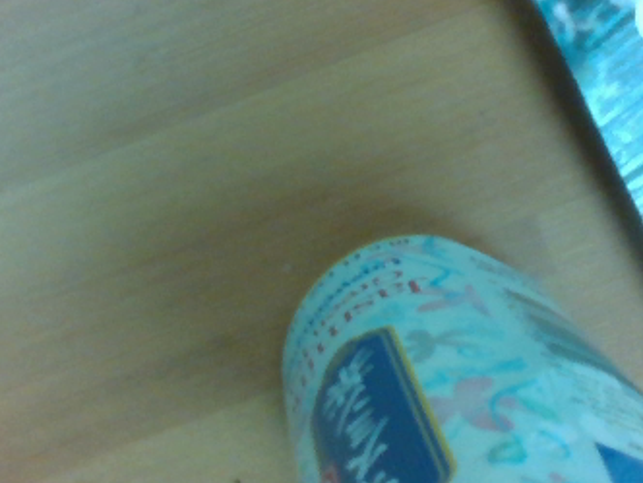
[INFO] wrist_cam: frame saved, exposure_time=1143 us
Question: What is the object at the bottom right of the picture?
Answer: A can with a patterned label

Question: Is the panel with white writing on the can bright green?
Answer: No, it's dark blue.

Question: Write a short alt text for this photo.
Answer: A blurry close-up of a pale patterned can with a dark blue label panel on a wooden surface.

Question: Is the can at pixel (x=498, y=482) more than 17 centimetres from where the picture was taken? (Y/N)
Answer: N.

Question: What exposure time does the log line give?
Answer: 1143 us

